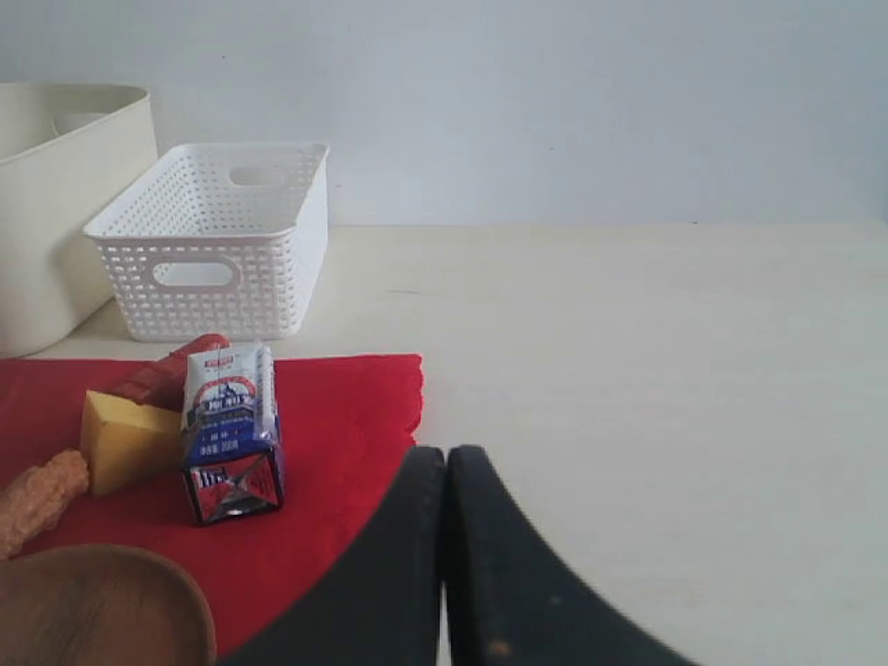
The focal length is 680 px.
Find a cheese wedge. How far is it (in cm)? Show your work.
Location: (131, 444)
Edges: (131, 401), (131, 483)
Size in pixels = 483 − 401 = 82 px
Real size ≈ 4.6 cm
Distance = focal length × real size ÷ size in pixels = 680 × 4.6 ÷ 82 = 38.1 cm
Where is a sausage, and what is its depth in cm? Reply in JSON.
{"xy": [156, 385], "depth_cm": 42.8}
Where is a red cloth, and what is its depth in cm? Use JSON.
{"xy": [350, 410], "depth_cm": 43.3}
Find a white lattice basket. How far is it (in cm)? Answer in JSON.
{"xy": [211, 243], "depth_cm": 47.1}
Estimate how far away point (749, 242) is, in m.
0.658
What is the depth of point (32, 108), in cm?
64.0
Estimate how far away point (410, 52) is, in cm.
61.3
